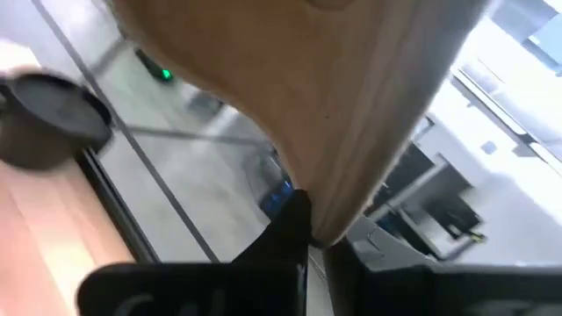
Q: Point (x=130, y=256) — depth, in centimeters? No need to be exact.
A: I'd estimate 40 centimeters.
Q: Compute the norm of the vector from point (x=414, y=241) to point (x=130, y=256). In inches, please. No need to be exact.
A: I'd say 113 inches.
